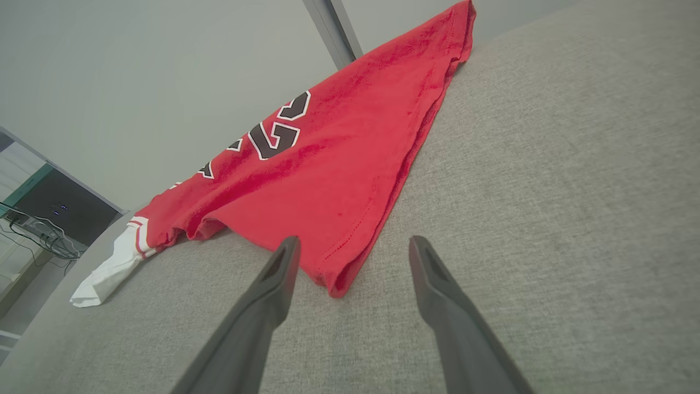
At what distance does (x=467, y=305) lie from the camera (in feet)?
0.250

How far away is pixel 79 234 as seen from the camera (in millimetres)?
1458

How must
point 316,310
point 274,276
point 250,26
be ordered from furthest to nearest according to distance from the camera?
point 250,26, point 316,310, point 274,276

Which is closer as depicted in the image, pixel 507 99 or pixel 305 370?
pixel 305 370

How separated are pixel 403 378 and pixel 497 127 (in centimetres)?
15.7

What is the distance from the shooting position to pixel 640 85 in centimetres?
14.3

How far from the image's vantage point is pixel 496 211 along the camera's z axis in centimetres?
13.3

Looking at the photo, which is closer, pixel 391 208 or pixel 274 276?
pixel 274 276

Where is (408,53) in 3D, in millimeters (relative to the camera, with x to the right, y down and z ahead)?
(61, -169, 272)

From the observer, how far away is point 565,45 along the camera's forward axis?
7.96 inches

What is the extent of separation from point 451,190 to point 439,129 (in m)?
0.066

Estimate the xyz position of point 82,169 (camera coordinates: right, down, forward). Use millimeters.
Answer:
(-860, -160, 836)

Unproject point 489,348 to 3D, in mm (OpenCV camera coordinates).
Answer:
(34, 31, 64)

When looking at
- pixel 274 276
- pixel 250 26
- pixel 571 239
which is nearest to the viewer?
pixel 274 276

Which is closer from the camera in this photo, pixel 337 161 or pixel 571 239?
pixel 571 239

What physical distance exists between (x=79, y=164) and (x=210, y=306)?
1.013 m

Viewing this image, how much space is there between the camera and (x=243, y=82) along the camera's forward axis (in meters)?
0.619

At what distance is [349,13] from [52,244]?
1.968m

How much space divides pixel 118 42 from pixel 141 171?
381 millimetres

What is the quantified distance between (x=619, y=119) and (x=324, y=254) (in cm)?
17.5

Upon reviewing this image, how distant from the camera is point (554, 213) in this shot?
120mm

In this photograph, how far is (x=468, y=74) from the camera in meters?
0.236

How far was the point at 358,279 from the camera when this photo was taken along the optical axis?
14.5 cm
